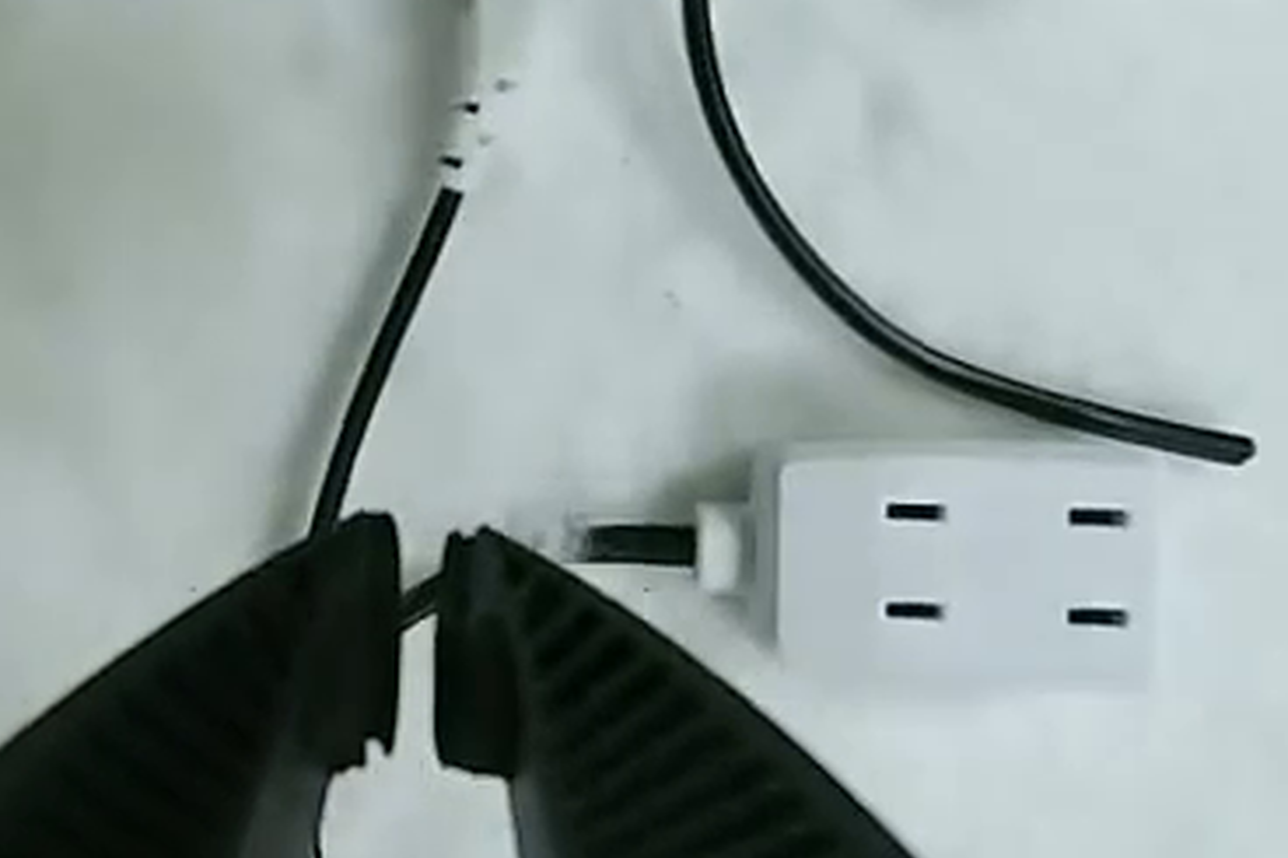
**Is the outlet socket too wide for the robot's fingers, which open to 20 millimeters? Return a boolean.**
true

**In this wrist photo, which way must the outlet socket be shifted sideways to sit at the horizontal centre?**
left

